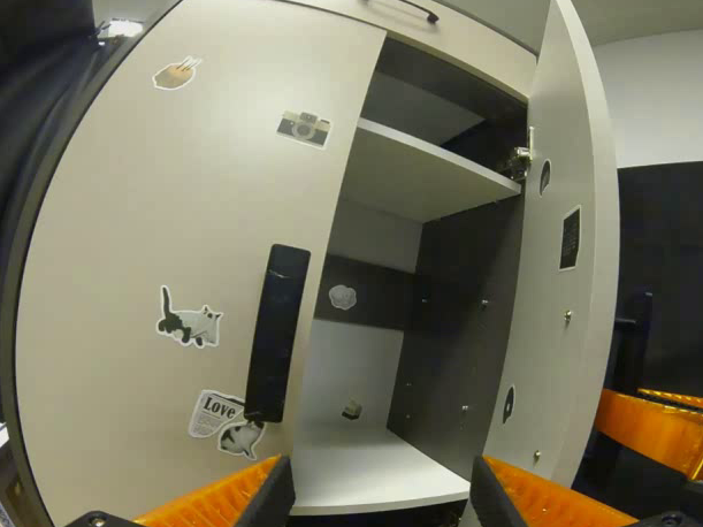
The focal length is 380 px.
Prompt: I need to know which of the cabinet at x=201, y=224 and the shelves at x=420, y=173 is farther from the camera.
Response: The shelves, I'd say.

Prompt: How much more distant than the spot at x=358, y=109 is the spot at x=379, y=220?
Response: Estimated 353 mm.

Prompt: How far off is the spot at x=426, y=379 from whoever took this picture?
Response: About 569 mm from the camera.

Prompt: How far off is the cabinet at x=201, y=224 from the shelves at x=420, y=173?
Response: Somewhere around 304 mm.

